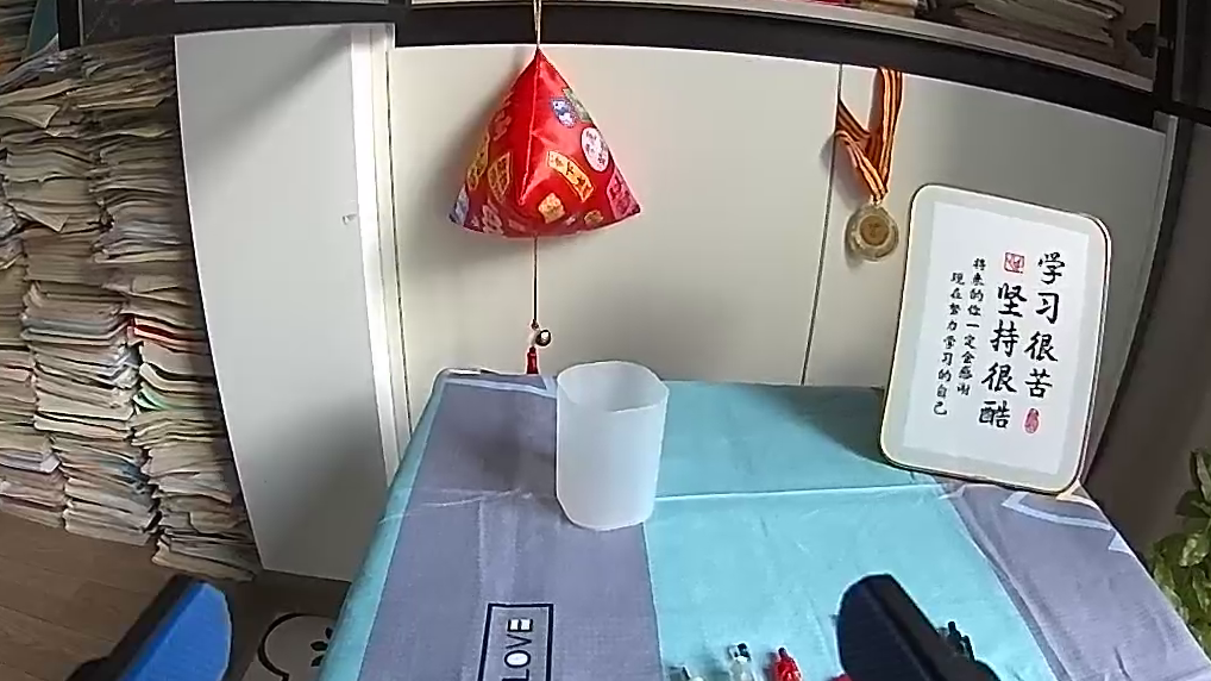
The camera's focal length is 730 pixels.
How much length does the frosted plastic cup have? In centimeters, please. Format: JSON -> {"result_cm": 11.5}
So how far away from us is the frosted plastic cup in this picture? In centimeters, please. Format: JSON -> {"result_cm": 47.9}
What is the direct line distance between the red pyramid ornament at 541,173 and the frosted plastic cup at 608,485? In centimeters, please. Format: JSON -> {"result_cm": 33.0}
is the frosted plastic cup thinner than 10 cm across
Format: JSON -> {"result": true}
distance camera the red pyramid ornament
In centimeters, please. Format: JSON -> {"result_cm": 67.4}
